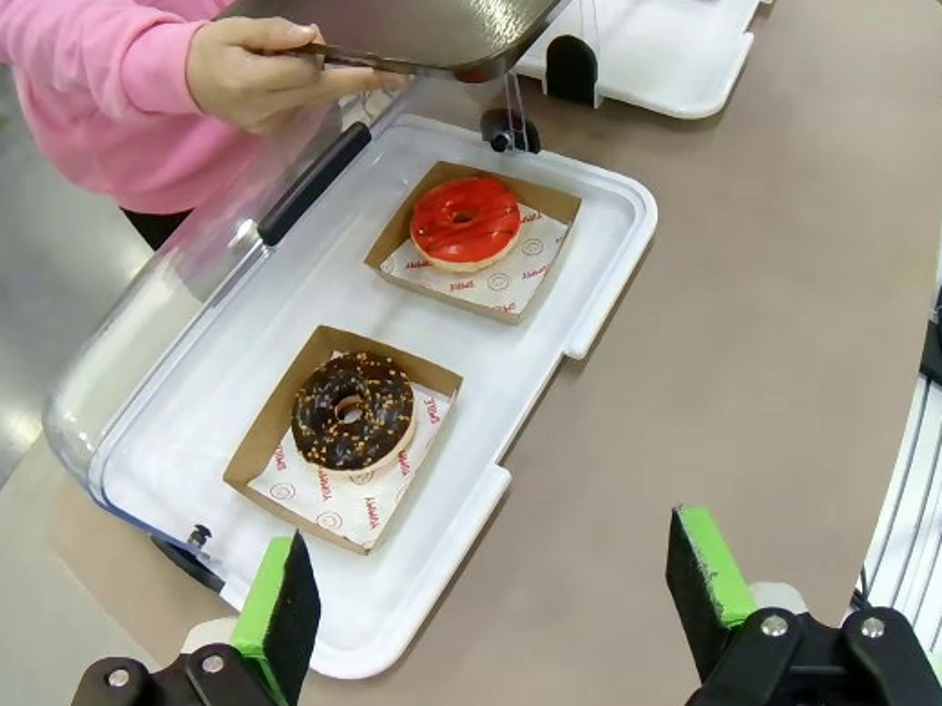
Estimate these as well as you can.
in the image, relative to the white display tray at column 156, row 469, is the chocolate donut at column 354, row 420 left or right? Answer: right
In the photo, does the red-glazed donut at column 466, row 221 lie right or left of the white display tray at column 156, row 469? Answer: right
Based on the photo, is the red-glazed donut at column 466, row 221 narrow enough to grip with fingers that open to 8 in? (Y/N) Answer: Y
Assuming the white display tray at column 156, row 469 stays put, should the red-glazed donut at column 466, row 221 be carried down or up in the picture to reach it? Answer: down
